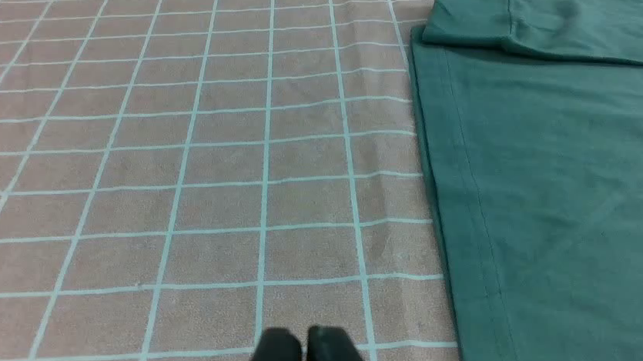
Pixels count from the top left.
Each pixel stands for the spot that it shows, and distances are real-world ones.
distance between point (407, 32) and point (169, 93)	18.1 cm
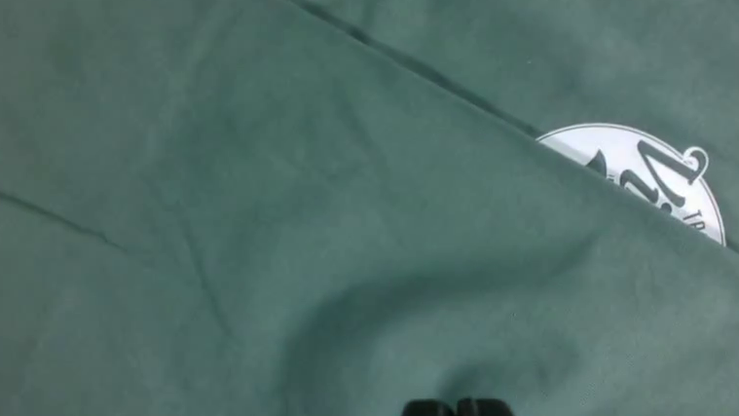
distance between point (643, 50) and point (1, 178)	22.1 cm
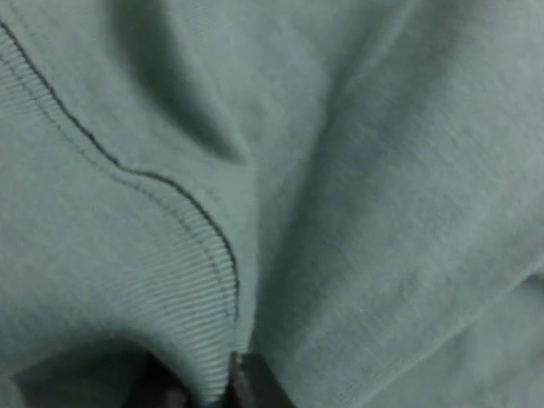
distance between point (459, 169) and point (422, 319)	3.3 cm
